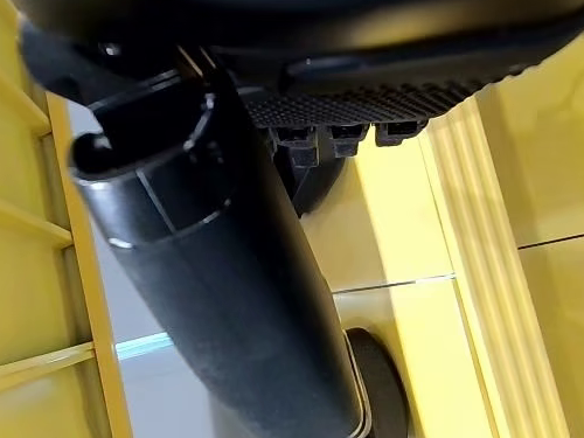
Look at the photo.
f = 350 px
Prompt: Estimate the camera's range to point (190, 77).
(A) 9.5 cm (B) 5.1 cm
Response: B

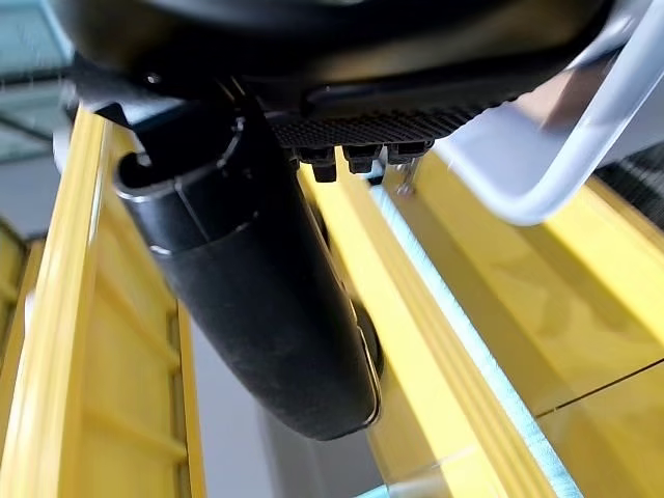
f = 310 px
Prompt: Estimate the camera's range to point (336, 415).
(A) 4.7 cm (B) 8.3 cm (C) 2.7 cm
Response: B

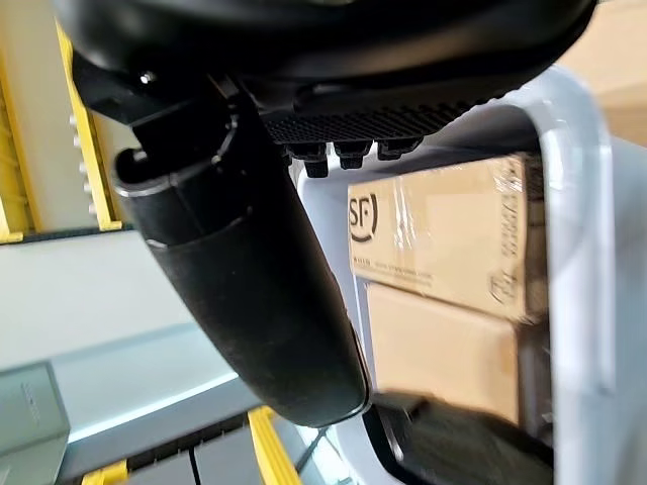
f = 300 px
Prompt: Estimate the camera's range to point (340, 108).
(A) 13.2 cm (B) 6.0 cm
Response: B

